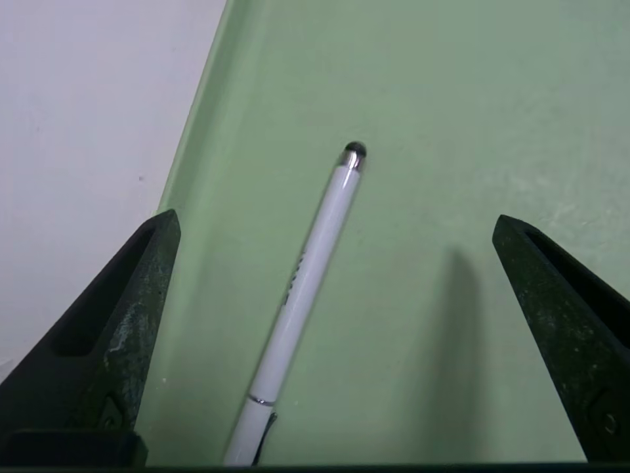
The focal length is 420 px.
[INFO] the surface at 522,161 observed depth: 0.149 metres
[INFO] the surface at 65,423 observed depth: 0.060 metres
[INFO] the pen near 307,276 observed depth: 0.145 metres
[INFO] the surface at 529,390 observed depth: 0.135 metres
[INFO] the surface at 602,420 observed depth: 0.077 metres
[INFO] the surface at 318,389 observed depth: 0.141 metres
